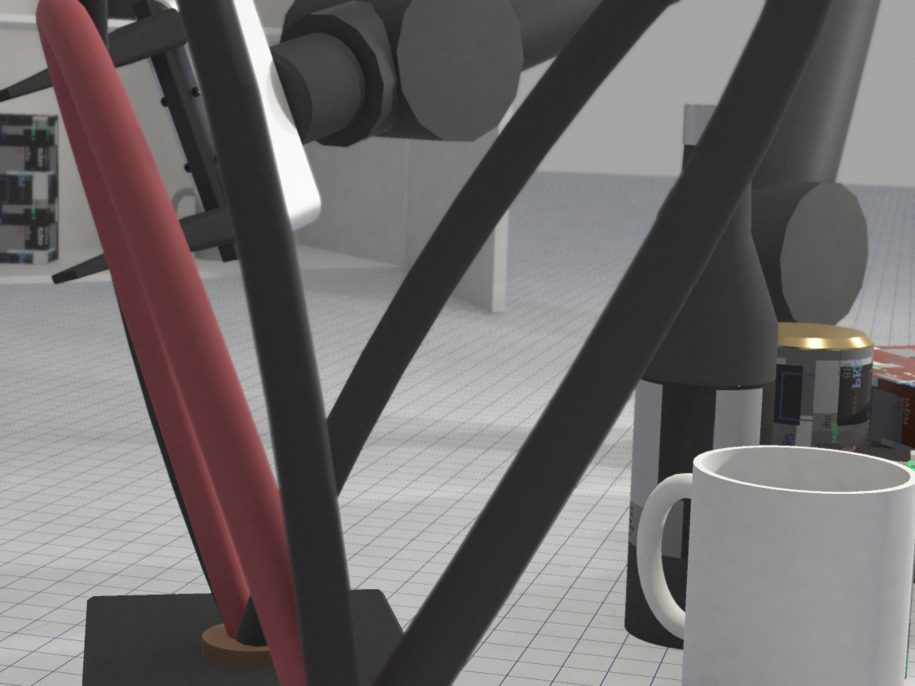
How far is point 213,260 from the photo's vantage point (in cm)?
223.2

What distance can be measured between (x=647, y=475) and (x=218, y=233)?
0.783ft

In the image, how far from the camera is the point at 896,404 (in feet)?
2.82

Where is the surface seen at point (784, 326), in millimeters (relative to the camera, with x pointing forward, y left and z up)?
(863, -164, 8)

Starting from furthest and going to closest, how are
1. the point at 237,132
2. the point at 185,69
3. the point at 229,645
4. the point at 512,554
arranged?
the point at 185,69 > the point at 229,645 > the point at 512,554 > the point at 237,132

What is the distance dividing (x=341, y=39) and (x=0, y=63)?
1.45 metres

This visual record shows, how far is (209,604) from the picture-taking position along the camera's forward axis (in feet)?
1.84

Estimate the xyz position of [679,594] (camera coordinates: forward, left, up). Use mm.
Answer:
(734, -95, -107)

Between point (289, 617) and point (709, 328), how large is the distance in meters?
0.44

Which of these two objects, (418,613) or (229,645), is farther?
(229,645)

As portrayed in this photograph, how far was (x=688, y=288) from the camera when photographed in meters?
0.32

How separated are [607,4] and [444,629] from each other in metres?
0.15

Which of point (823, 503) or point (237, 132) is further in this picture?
point (823, 503)

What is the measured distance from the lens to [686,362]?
2.363ft

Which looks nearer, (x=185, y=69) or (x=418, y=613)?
(x=418, y=613)

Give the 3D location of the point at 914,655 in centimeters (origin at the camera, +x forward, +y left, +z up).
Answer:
(73.8, -19.6, -13.4)

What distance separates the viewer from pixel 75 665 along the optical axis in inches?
27.27

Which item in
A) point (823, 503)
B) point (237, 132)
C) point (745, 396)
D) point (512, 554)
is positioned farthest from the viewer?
point (745, 396)

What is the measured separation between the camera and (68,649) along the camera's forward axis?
71.2cm

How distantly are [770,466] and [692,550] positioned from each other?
0.198 feet

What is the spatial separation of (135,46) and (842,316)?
0.52 meters

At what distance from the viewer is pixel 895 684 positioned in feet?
2.06

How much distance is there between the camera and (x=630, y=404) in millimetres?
1325
